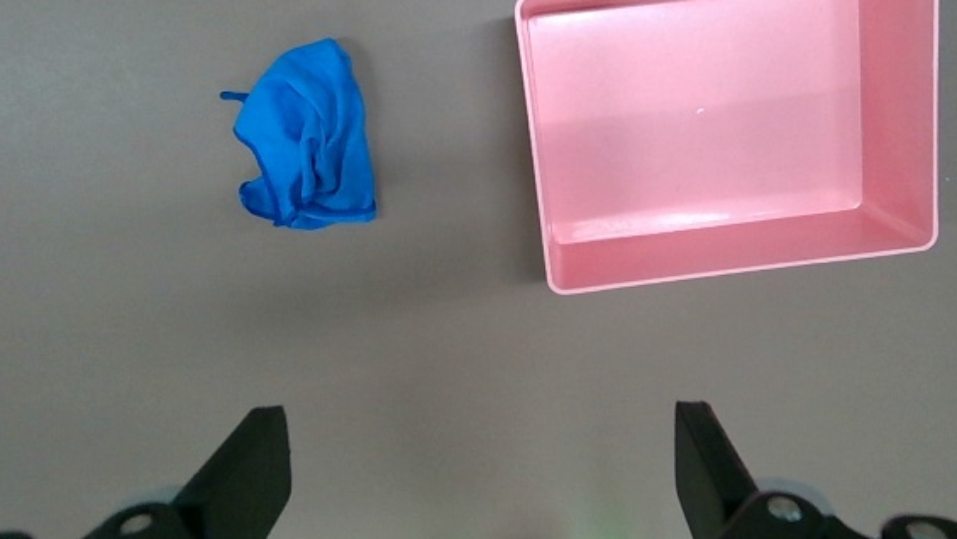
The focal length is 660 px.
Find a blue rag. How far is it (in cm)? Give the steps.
Pixel: (302, 116)
Opposite edges: (283, 55), (316, 228)
Size in pixels = sqrt((316 - 283)**2 + (228 - 55)**2) = 176 px
True size ~ 15.8 cm
Distance from the camera = focal length * true size / size in pixels = 660 * 15.8 / 176 = 59.2 cm
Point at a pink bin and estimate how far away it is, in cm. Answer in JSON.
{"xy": [734, 119], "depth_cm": 60.5}
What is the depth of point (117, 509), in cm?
68.8
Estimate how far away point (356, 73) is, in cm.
59.9
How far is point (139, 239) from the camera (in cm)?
62.8
